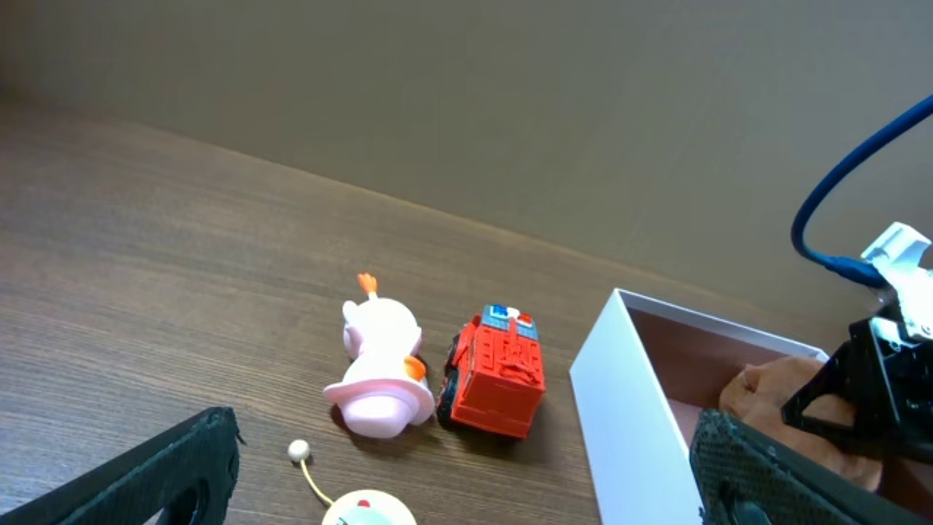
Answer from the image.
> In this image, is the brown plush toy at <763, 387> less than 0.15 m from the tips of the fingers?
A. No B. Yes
A.
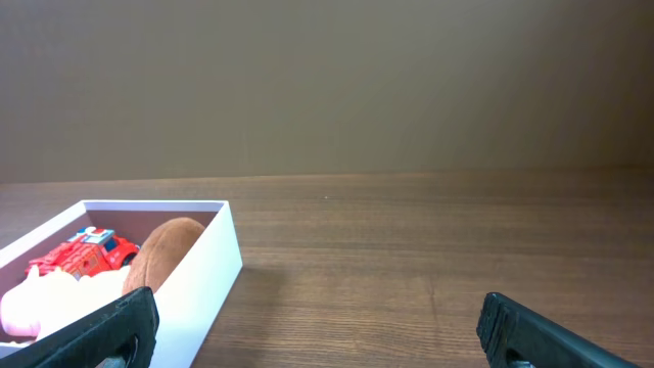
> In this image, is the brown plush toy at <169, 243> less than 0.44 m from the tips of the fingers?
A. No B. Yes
B.
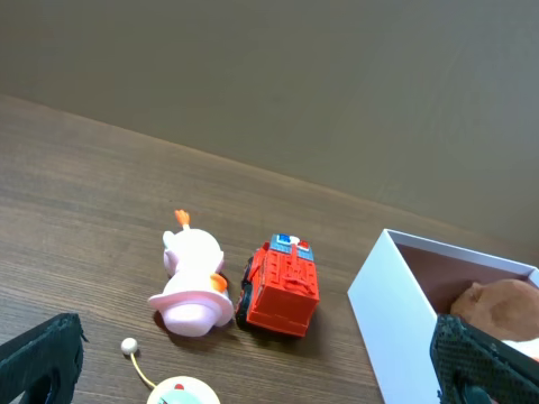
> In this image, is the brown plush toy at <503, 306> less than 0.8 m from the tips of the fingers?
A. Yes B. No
A.
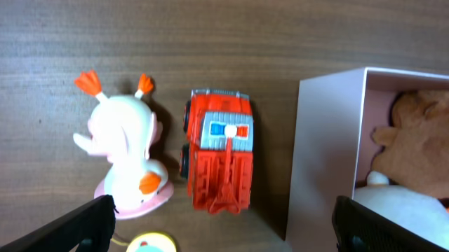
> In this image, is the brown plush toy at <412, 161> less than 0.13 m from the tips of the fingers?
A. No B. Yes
A.
